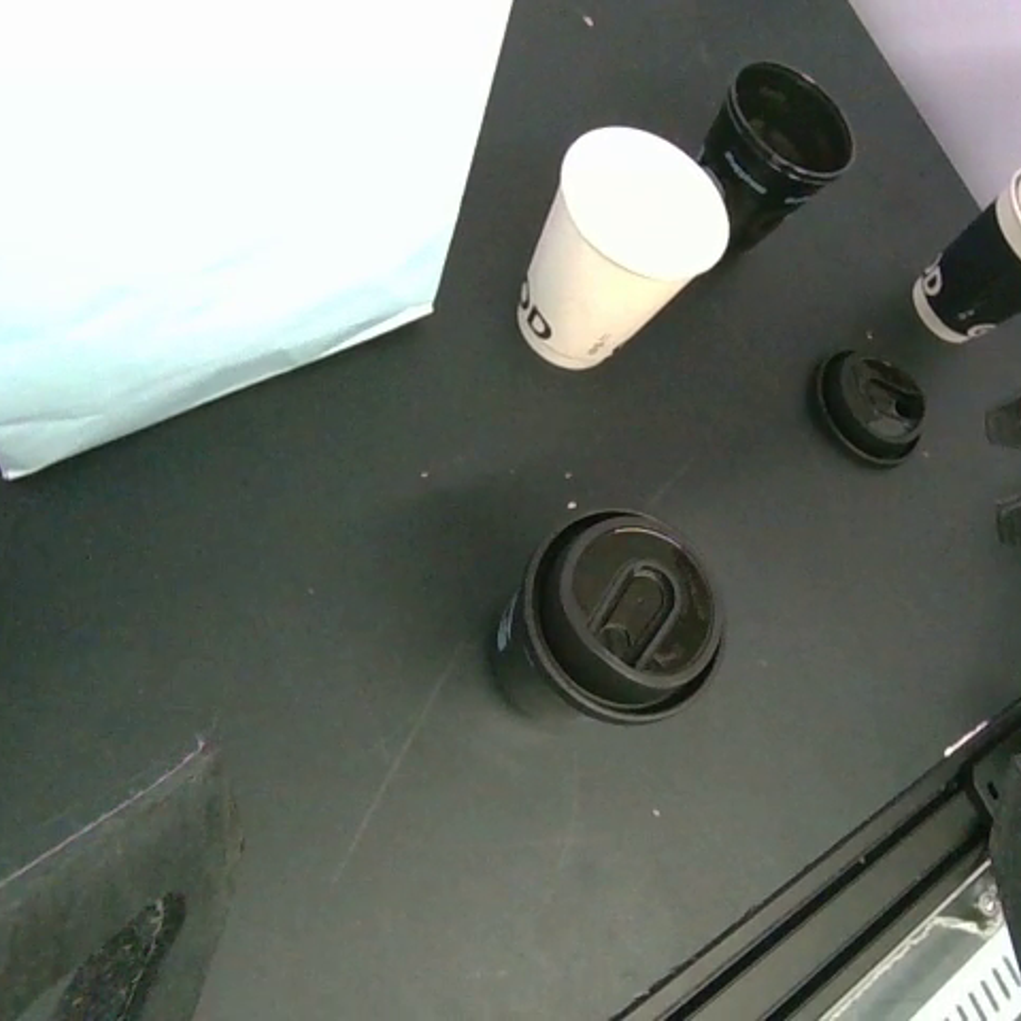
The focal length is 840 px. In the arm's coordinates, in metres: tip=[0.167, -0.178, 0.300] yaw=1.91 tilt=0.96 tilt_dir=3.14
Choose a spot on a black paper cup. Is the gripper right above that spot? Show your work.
Black paper cup: at (613, 622)
Where the gripper would land: (306, 869)
Offset right in the picture ~ 0.089 m
Offset up in the picture ~ 0.089 m
Picture right, in the arm's axes = (cos(yaw), sin(yaw)) = (cos(1.91), sin(1.91)) = (-0.333, 0.943)
Picture up, in the arm's axes = (-sin(yaw), cos(yaw)) = (-0.943, -0.333)
Move = offset right * picture right + offset up * picture up = 0.089 * (-0.333, 0.943) + 0.089 * (-0.943, -0.333) = (-0.114, 0.054) m
New position = tip + move = (0.167, -0.178) + (-0.114, 0.054) = (0.053, -0.124) m
Length of the move = sqrt((-0.114)**2 + 0.054**2) = 0.126 m
Lined up (within 0.02 m)? 0.126 >= 0.02, so no
